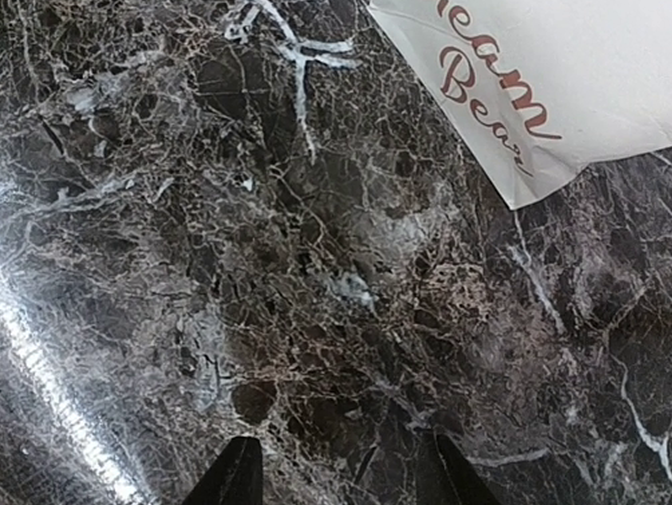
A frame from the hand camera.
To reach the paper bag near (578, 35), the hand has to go right.
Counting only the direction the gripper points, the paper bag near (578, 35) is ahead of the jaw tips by 5.2 cm.
